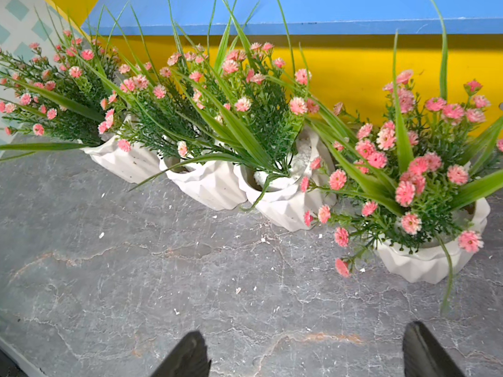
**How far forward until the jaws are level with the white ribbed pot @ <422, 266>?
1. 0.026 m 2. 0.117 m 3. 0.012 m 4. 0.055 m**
2

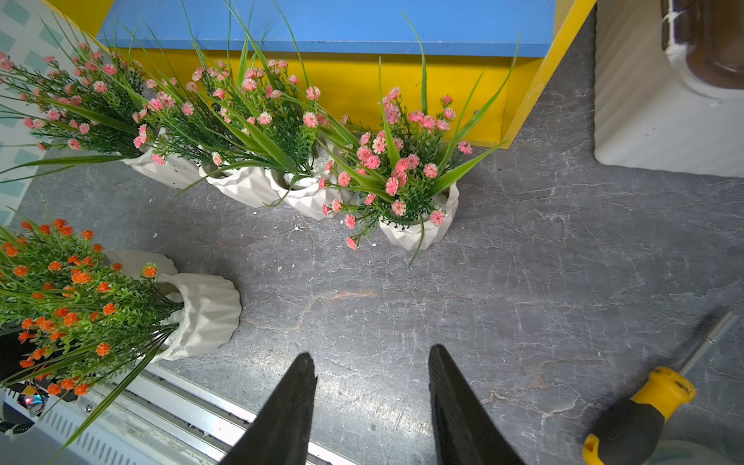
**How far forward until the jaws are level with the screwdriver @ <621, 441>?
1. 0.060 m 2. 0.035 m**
1

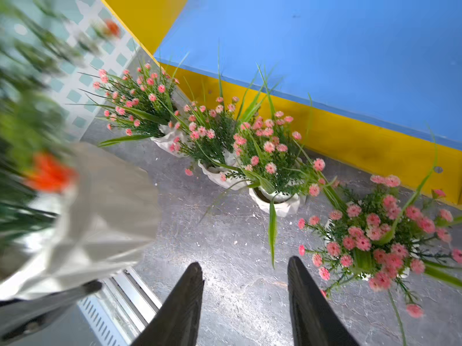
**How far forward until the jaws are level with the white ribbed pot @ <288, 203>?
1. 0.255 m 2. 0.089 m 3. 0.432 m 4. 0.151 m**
4

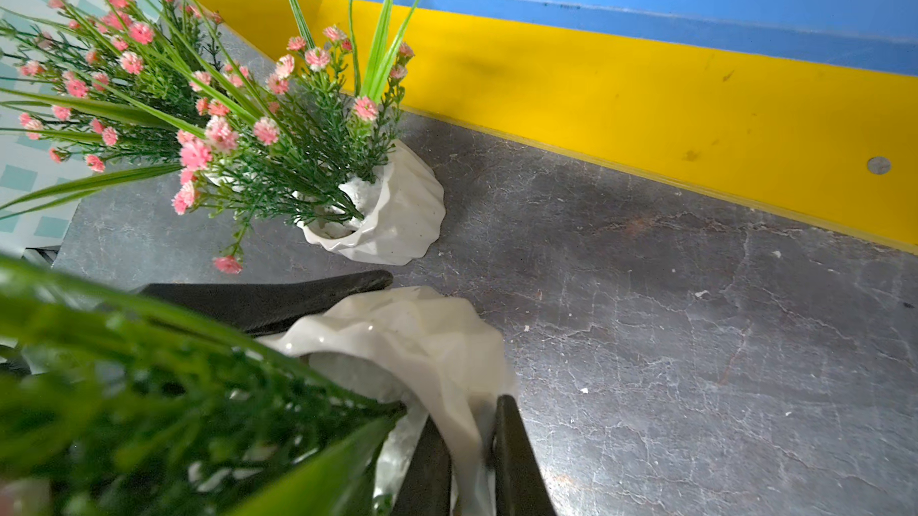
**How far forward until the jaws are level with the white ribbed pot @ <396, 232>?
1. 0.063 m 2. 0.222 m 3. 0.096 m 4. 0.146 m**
4

